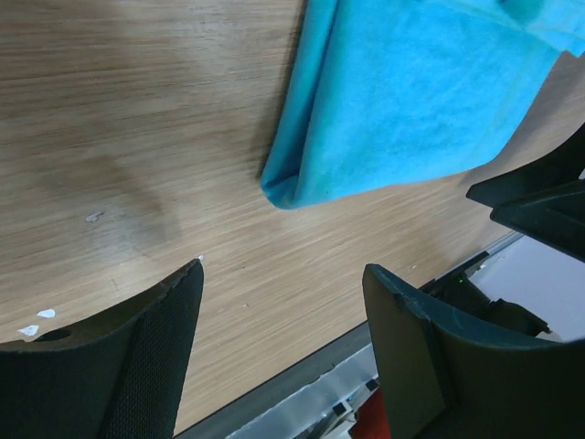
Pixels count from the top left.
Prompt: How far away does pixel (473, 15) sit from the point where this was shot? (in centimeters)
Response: 14 cm

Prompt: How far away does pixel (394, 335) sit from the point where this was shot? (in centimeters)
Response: 11 cm

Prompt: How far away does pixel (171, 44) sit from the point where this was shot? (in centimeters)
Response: 10 cm

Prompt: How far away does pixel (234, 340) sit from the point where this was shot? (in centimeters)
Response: 27 cm

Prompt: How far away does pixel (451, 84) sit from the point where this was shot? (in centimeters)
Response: 17 cm

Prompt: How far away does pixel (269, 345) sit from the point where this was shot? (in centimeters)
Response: 32 cm

